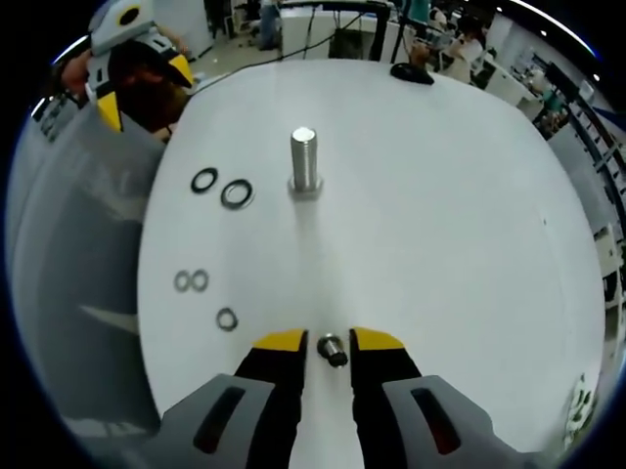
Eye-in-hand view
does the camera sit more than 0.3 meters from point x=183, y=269 no
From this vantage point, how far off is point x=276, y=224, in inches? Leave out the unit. 7.0
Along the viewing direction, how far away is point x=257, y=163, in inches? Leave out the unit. 8.1
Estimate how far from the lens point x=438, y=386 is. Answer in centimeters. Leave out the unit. 4.9
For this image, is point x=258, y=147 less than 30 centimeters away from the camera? yes
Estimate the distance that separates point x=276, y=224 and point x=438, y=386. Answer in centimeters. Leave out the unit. 16.4
